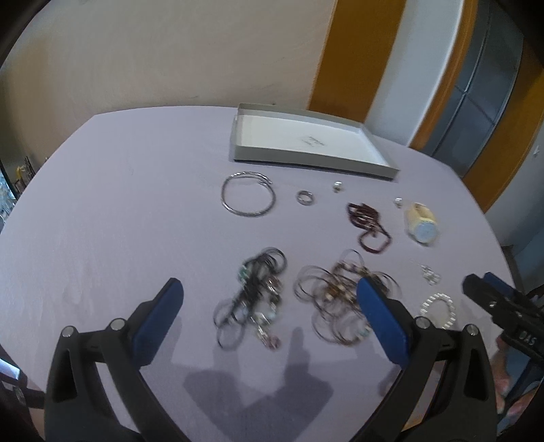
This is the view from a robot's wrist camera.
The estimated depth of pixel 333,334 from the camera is 16.5 cm.
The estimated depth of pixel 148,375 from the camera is 11.3 cm.
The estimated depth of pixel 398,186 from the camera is 34.2 cm.
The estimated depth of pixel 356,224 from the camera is 25.4 cm.
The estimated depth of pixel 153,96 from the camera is 40.7 cm.
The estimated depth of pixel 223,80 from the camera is 40.5 cm.
